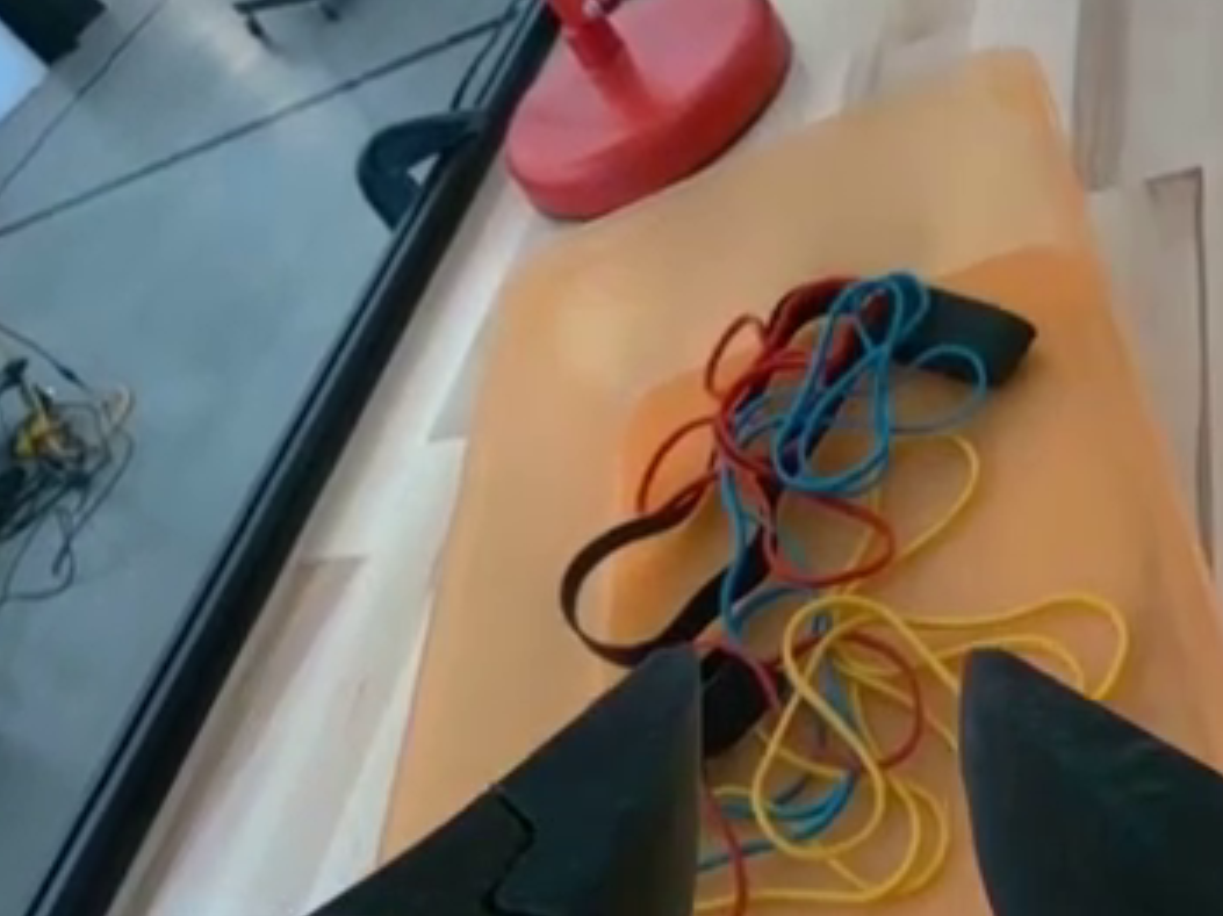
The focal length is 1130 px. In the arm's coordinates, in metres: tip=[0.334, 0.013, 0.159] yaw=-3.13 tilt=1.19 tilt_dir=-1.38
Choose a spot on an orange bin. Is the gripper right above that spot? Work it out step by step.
Orange bin: at (925, 182)
Where the gripper would land: below the image
Offset right in the image ~ 0.011 m
Offset up in the image ~ 0.274 m
Image right, in the arm's axes = (cos(yaw), sin(yaw)) = (cos(-3.13), sin(-3.13)) = (-1.000, -0.012)
Image up, in the arm's axes = (-sin(yaw), cos(yaw)) = (0.012, -1.000)
Move = offset right * image right + offset up * image up = 0.011 * (-1.000, -0.012) + 0.274 * (0.012, -1.000) = (-0.008, -0.274) m
Goal = tip + move = (0.334, 0.013) + (-0.008, -0.274) = (0.326, -0.261) m
Length of the move = sqrt((-0.008)**2 + (-0.274)**2) = 0.274 m
Lined up (within 0.02 m)? 0.274 >= 0.02, so no
